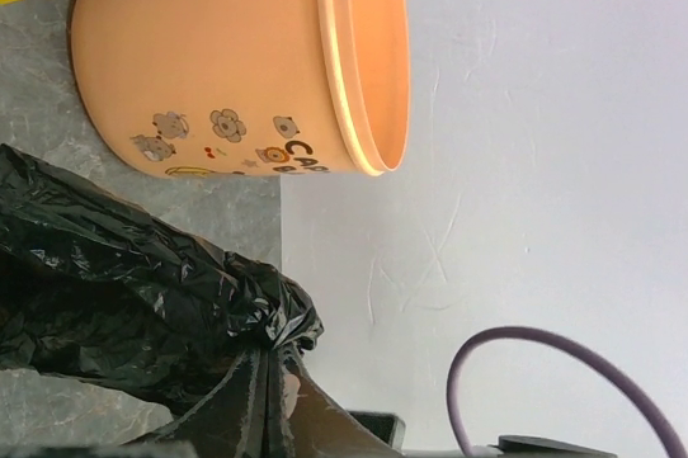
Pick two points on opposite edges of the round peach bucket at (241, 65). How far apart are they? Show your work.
Actual size ≈ 31.7 cm
Edges: (75, 74), (409, 74)
Apparent size = 409 - 75 = 334 px
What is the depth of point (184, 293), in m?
0.17
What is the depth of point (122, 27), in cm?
42.3
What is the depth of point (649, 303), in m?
0.73
